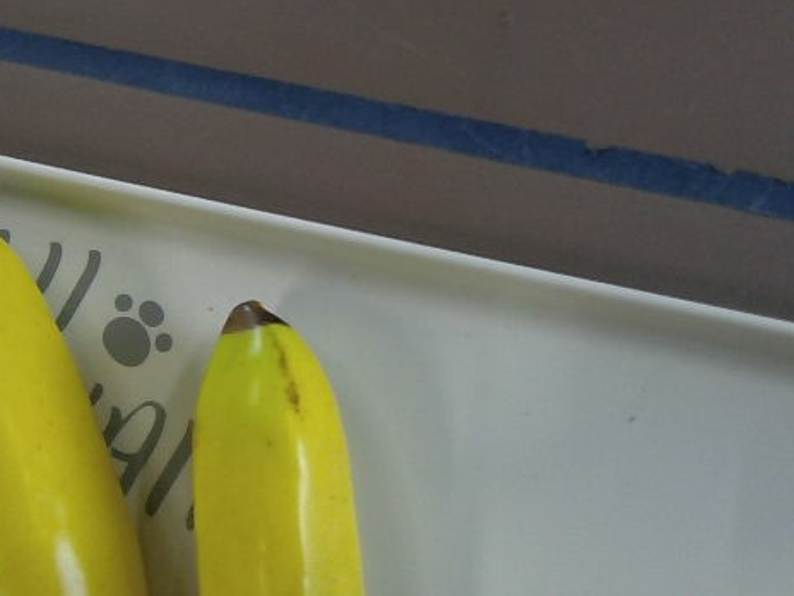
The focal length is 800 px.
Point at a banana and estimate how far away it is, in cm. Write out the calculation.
Pixel: (276, 524)
Edge pixels: (194, 472), (348, 462)
Span in the image = √((348 − 194)² + (472 − 462)²) = 154 px
Real span ≈ 3.5 cm
Depth = focal length × real span ÷ span in the image = 800 × 3.5 ÷ 154 = 18.2 cm
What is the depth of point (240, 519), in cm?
16.8
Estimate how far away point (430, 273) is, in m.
0.20
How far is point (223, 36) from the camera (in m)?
0.23
